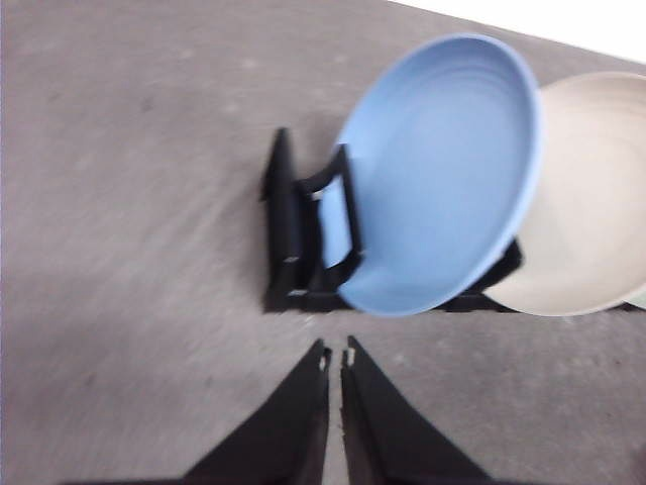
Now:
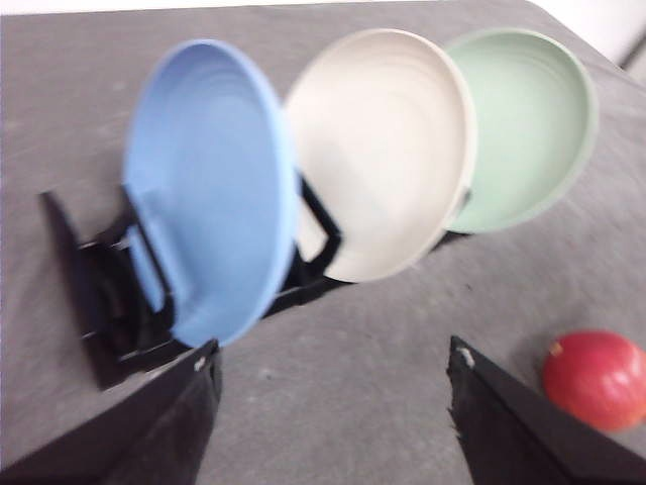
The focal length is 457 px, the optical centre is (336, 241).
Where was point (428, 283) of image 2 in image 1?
[576, 343]
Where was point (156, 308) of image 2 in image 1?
[331, 263]
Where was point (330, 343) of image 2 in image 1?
[466, 358]
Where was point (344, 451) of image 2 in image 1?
hidden
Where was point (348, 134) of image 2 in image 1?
[556, 168]
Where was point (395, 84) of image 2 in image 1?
[630, 135]
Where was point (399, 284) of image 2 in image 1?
[546, 331]
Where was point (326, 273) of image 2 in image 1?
[485, 291]
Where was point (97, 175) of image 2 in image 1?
[305, 129]
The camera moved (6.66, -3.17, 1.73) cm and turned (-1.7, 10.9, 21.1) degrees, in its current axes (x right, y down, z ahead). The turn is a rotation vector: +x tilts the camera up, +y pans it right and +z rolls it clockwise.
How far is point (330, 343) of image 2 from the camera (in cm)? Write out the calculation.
Match in image 1: (466, 358)
Lens distortion: small
With the camera's turn undone = (466, 358) rotated by (1.7, -10.9, -21.1) degrees = (406, 303)
Disparity in x = 406 - 330 = 76 px
Pixels from centre = 406 - 336 = 70 px
Depth = (focal length · move right - pixels from centre · move ahead) / disparity = (457 · 6.66 - 70 · 1.73) / 76 = (3043.62 - 121.1) / 76 = 2922.52 / 76 = 38.5 cm
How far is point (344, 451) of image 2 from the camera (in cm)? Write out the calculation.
Match in image 1: hidden, so can't triangulate
Estimated depth ≈ 33.8 cm
